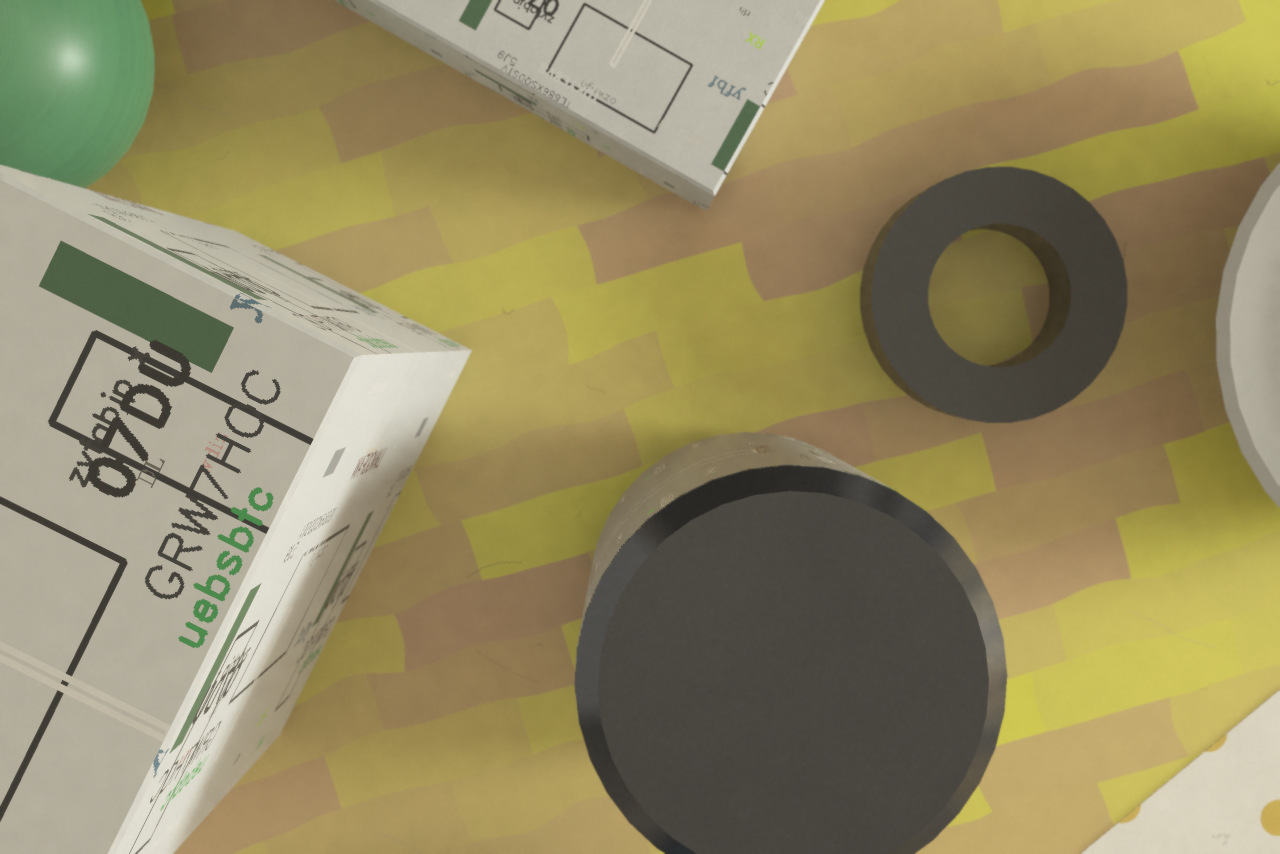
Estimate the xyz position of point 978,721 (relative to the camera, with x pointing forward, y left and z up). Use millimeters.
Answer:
(272, -57, -50)

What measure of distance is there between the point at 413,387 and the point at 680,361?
9.3cm

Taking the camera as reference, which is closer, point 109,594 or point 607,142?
point 109,594

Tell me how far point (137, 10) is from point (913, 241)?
174 millimetres

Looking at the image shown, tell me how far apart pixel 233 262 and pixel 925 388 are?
159mm

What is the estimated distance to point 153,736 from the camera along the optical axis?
8.91 inches

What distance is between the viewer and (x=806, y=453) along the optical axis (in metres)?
0.310

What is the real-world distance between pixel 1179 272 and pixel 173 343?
0.811 feet

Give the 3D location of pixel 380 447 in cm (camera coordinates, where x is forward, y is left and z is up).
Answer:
(29.7, 4.8, -0.4)

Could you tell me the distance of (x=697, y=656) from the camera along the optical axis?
271 millimetres

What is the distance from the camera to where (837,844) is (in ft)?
0.895

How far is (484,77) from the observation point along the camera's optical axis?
357mm

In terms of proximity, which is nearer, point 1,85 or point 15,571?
point 15,571

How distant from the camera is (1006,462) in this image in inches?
14.96

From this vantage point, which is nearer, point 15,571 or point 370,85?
point 15,571

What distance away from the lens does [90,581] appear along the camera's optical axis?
22.5 centimetres

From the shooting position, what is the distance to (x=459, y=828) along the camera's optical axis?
38.4 cm
